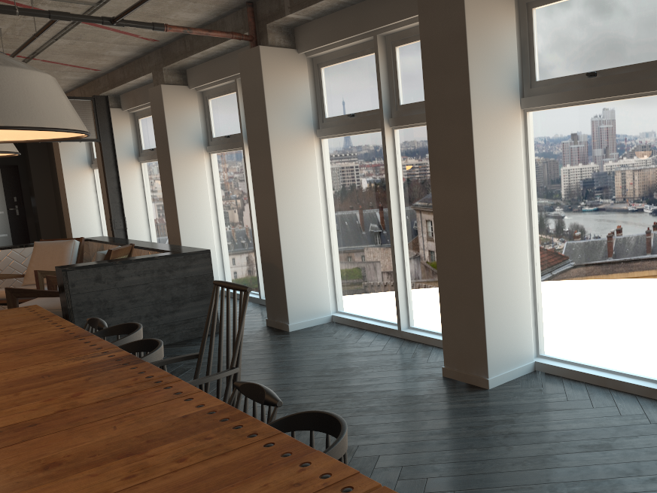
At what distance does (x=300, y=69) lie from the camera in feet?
21.1

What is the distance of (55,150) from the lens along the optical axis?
1389cm

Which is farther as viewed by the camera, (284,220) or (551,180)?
(284,220)

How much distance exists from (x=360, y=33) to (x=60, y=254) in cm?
489

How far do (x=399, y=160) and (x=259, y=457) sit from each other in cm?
412

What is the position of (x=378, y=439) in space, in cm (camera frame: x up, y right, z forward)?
(-107, 27, 358)

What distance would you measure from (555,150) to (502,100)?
1.60ft

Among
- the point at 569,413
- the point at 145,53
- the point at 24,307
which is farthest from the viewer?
the point at 145,53

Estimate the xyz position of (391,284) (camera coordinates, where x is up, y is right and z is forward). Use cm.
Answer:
(-35, 56, 588)

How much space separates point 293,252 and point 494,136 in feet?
9.62

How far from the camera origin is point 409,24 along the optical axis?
198 inches

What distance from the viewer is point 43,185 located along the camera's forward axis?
16.2 metres

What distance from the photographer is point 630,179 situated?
3.48m

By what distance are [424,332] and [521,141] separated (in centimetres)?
208

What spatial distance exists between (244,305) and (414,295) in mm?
2969

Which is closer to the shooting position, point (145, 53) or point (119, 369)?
point (119, 369)

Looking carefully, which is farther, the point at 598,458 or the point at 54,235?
the point at 54,235

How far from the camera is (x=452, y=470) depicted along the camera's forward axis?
3.04 meters

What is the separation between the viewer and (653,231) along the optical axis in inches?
133

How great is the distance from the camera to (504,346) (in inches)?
162

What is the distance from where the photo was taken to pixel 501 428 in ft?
11.2

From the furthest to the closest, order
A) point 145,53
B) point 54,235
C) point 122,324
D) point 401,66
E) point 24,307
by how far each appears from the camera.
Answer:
point 54,235
point 145,53
point 401,66
point 24,307
point 122,324

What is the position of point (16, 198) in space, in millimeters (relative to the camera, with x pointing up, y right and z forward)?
(1057, -6468, 16848)
